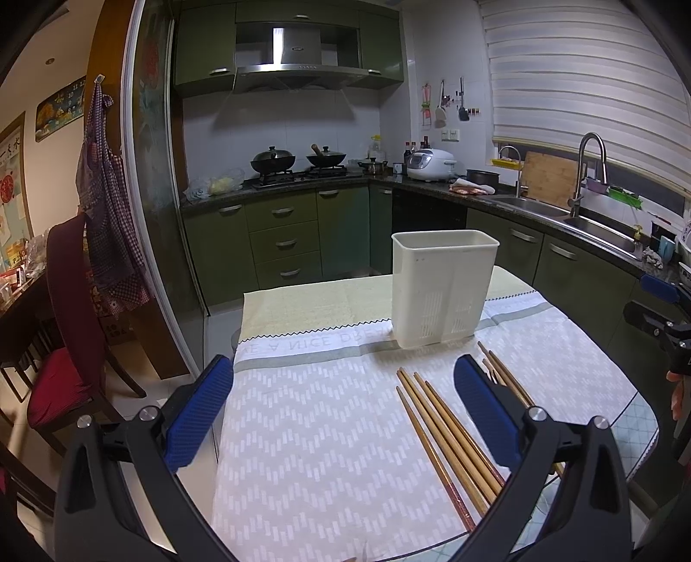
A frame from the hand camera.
Relative to the camera, pixel (x=372, y=109) is deeper than pixel (x=325, y=74) by sixty-five centimetres.
The distance from the camera to pixel (x=267, y=422) is twenty-seven centimetres.
For pixel (x=318, y=400) versus pixel (x=206, y=446), closer to the camera is pixel (x=318, y=400).
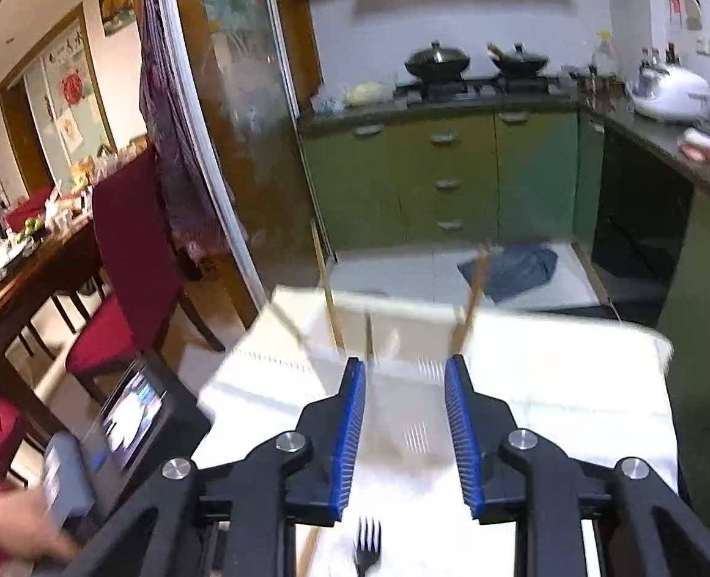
Relative to the camera, pixel (x=112, y=248) is deeper than pixel (x=377, y=471) by sixty centimetres.
The distance from the camera to pixel (x=389, y=147) is one hundred sixty-one centimetres.
For pixel (x=372, y=416) versus pixel (x=210, y=149), closer to the camera is pixel (x=372, y=416).
